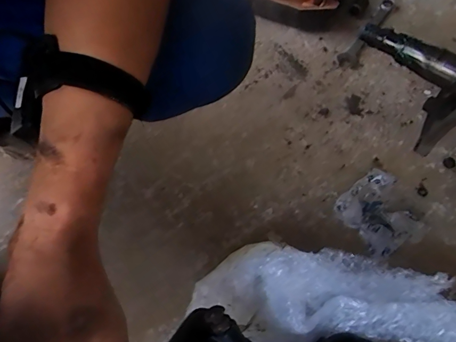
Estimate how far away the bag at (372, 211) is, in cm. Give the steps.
Opposite edges: (367, 173), (419, 241)
Physical size ≈ 10.4 cm
Size in the image = √((419 − 367)² + (241 − 173)²) = 86 px
Focal length ≈ 380 px
Depth = focal length × physical size ÷ size in the image = 380 × 10.4 ÷ 86 = 46.0 cm
